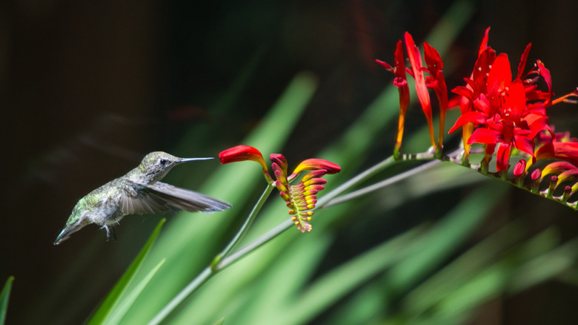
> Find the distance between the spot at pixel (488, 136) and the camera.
32.7 cm
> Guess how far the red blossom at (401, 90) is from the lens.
35.4 cm
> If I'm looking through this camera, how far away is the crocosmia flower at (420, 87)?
36.1 cm
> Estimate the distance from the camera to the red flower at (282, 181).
32.1 cm
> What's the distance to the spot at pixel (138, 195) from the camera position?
31.5 cm
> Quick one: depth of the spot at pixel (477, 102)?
34.0 cm
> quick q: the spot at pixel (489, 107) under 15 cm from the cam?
no
